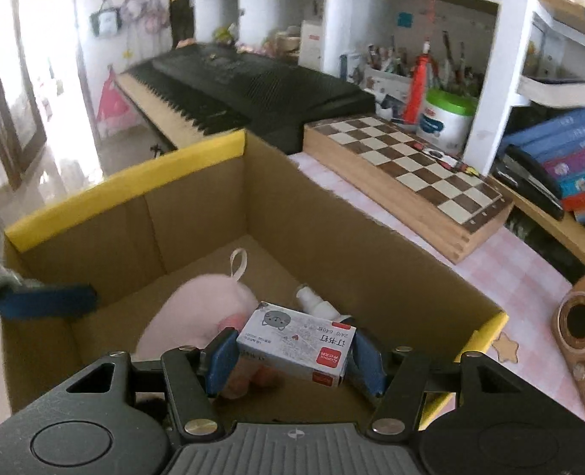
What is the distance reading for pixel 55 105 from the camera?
6.437 feet

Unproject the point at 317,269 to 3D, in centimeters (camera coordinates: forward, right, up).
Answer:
(24.7, 2.0, -2.5)

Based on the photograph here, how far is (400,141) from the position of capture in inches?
16.83

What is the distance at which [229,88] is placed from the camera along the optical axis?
2.001ft

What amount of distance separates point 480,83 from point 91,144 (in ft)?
8.52

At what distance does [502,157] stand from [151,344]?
1.586 ft

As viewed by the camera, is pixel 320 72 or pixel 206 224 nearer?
pixel 206 224

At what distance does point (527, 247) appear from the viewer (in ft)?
1.13

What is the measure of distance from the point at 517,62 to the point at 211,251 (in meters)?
0.43

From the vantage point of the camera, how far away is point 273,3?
82.3 centimetres

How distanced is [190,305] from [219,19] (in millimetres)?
1318

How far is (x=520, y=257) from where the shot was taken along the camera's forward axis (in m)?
0.33

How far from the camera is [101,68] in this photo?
5.785 ft

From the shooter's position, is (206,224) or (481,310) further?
(206,224)

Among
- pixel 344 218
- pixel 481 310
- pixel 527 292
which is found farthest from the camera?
pixel 527 292

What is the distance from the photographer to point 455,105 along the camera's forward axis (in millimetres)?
450

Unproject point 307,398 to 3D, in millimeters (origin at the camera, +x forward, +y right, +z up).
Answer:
(207, 10, -115)

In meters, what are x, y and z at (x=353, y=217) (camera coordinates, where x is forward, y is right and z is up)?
(0.192, 0.037, 0.013)

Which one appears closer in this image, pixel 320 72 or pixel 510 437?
pixel 510 437

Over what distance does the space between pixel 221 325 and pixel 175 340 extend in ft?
0.10

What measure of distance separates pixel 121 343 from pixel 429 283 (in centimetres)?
23.8

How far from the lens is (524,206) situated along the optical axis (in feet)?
1.18

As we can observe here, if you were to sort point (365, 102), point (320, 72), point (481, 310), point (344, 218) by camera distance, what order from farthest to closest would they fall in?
point (320, 72), point (365, 102), point (344, 218), point (481, 310)
